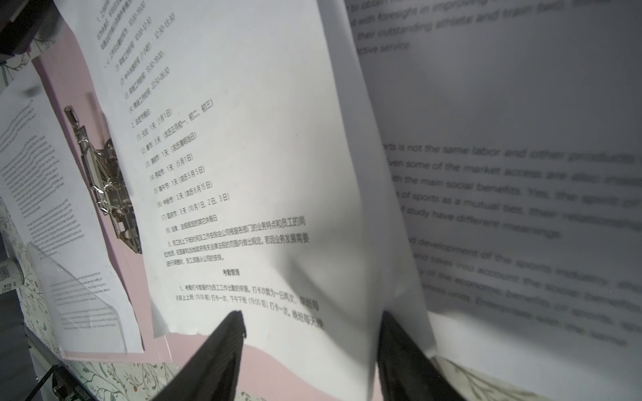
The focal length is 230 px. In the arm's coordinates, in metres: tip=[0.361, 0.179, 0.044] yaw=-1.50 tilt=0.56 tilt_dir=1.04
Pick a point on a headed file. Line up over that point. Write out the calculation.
Headed file: pixel (243, 139)
Going straight down, the gripper lands at: (321, 303)
Offset right in the picture ~ -0.034 m
Offset up in the picture ~ 0.072 m
Picture right, in the arm's axes = (cos(yaw), sin(yaw)) = (cos(-1.50), sin(-1.50)) = (0.071, -0.997)
Picture up, in the arm's axes = (-sin(yaw), cos(yaw)) = (0.997, 0.071)
Move = offset right * picture right + offset up * picture up = -0.034 * (0.071, -0.997) + 0.072 * (0.997, 0.071) = (0.069, 0.039) m
Goal = tip + move = (0.361, 0.179) + (0.069, 0.039) = (0.430, 0.218) m
Length of the move = sqrt(0.069**2 + 0.039**2) = 0.079 m
Lined up before moving (within 0.02 m)? 0.079 >= 0.02, so no
